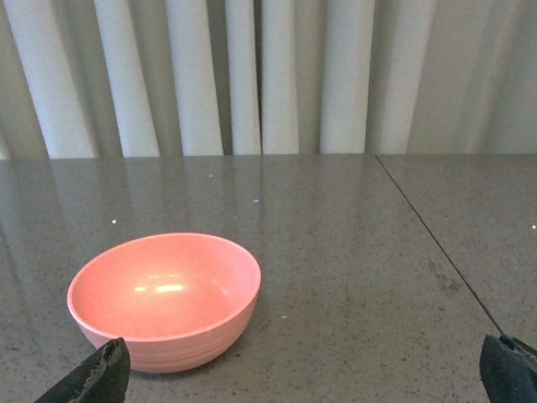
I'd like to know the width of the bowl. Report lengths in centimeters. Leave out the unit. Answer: 12.2
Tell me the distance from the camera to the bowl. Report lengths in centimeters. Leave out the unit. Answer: 37.7
